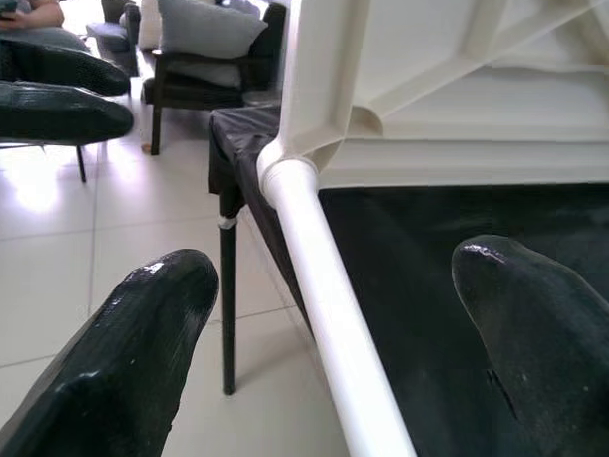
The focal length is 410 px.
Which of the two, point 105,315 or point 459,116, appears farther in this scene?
point 459,116

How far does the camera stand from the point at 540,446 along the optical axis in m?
0.073

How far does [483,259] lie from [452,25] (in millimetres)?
272

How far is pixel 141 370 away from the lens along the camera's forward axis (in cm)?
6.4

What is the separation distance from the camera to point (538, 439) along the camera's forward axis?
0.240 feet

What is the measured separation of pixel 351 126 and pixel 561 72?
193 millimetres

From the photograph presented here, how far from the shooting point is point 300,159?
1.064 ft

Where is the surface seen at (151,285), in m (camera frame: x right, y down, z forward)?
(-0.029, 0.011, 0.077)

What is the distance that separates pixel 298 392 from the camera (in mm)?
870

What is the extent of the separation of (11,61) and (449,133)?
0.308 m

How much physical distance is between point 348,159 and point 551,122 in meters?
0.197

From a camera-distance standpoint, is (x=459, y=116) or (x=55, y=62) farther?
(x=459, y=116)

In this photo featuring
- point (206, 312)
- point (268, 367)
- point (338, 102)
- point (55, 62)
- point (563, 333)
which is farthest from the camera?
point (268, 367)

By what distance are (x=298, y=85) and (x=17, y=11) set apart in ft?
0.568

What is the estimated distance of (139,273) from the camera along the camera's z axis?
0.081 m

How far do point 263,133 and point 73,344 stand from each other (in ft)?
1.425

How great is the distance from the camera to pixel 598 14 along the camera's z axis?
33.0 cm

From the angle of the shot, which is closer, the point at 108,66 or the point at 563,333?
the point at 563,333

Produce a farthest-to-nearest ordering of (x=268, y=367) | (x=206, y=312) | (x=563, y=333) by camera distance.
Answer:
1. (x=268, y=367)
2. (x=206, y=312)
3. (x=563, y=333)

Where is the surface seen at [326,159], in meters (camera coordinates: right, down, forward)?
(0.018, -0.057, 0.333)

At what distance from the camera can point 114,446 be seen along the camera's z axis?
0.061 m

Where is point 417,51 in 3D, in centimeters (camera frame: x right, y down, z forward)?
(8.5, -13.3, 30.2)

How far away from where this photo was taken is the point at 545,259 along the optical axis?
82mm
